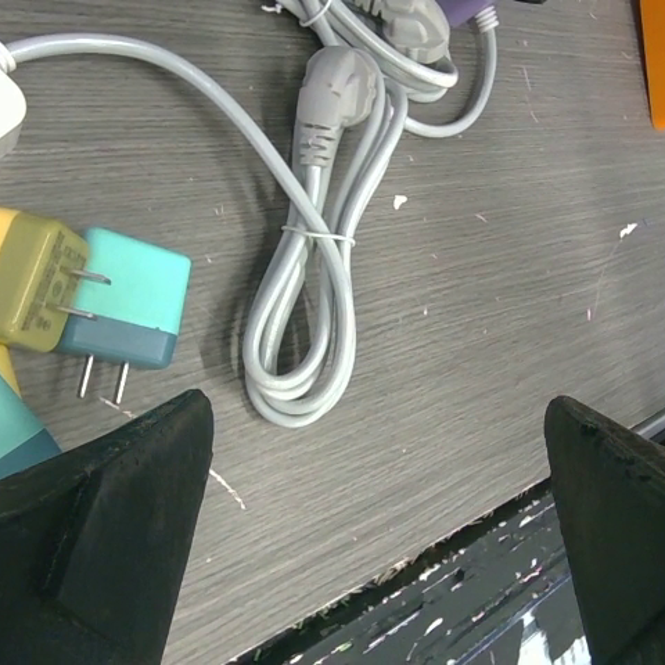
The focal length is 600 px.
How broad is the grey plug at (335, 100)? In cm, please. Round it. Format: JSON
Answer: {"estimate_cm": 3}
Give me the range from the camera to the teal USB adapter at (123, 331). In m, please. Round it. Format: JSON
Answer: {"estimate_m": 0.22}
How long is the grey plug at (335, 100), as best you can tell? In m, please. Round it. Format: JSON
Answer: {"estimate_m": 0.05}
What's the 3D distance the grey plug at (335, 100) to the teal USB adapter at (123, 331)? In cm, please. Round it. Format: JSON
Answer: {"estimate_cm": 13}
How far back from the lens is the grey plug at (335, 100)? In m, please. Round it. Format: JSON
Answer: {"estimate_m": 0.26}
